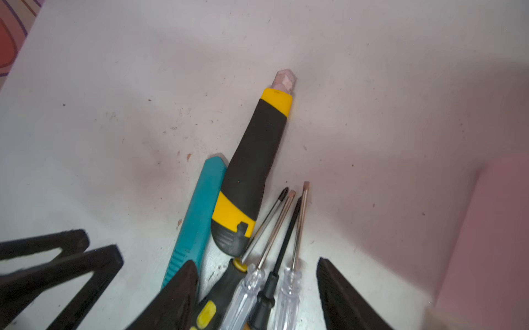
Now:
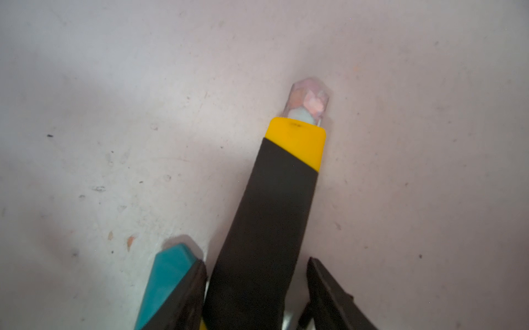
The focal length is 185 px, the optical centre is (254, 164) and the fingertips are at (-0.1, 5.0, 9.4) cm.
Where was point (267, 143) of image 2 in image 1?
[261, 101]
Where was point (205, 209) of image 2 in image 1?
[230, 139]
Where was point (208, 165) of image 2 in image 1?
[233, 114]
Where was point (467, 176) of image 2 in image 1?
[382, 119]
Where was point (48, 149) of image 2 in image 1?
[148, 107]
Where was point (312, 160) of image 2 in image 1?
[284, 110]
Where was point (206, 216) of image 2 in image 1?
[231, 142]
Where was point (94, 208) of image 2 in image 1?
[170, 138]
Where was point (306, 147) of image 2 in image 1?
[281, 103]
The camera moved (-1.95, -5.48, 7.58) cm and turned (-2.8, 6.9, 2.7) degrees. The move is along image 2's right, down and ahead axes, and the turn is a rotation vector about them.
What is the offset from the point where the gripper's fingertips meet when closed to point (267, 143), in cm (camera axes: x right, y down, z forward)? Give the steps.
In image 1: (261, 101)
Lens distortion: small, but non-square pixels can throw off triangulation
Estimated depth ≈ 9.0 cm
Right of the camera = (x − centre x) × depth / focal length = (267 − 254) × 9.0 / 185 = 0.6 cm
Down from the camera = (y − centre y) × depth / focal length = (143 − 164) × 9.0 / 185 = -1.0 cm
Offset = (right, down, depth) − fingertips = (0.6, -1.0, 9.0) − (-0.1, 5.0, 9.4) = (0.7, -6.0, -0.4) cm
Would closing now pinch that exact spot? no
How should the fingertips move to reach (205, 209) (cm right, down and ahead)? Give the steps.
In image 1: (230, 139)
Lens distortion: small
Without the rotation = (230, 139) rotated by (2.8, -6.9, -2.7) degrees = (205, 131)
Disparity in y = 131 − 209 = -78 px
Pixels from centre = 131 − 164 = -33 px
Depth = (focal length × move down − pixels from centre × move ahead) / disparity = (185 × (-5.48) − (-33) × 7.58) / (-78) = (-1013.8 − (-250.14)) / (-78) = -763.66 / (-78) = 9.8 cm
Right of the camera ≈ -2.6 cm
Down from the camera ≈ 2.2 cm
Offset = (right, down, depth) − fingertips = (-2.6, 2.2, 9.8) − (-0.1, 5.0, 9.4) = (-2.5, -2.8, 0.4) cm
Would closing now pinch that exact spot? no
